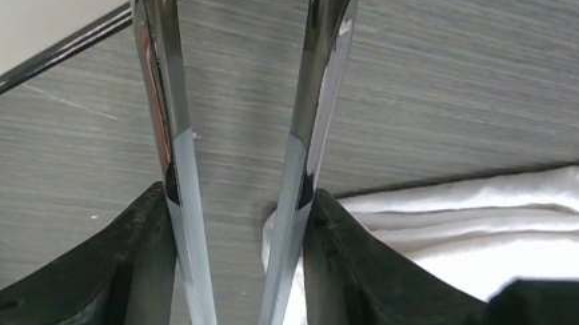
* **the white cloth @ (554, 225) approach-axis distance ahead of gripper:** 3.9 cm
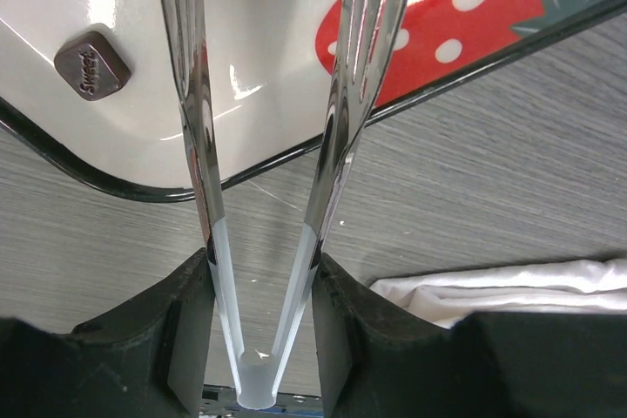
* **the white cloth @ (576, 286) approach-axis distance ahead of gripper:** 2.6 cm
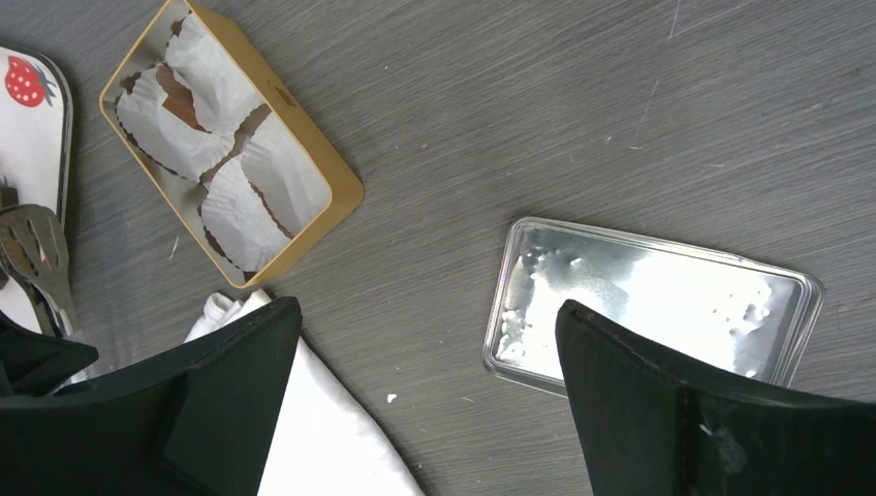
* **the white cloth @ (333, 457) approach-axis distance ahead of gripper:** 2.5 cm
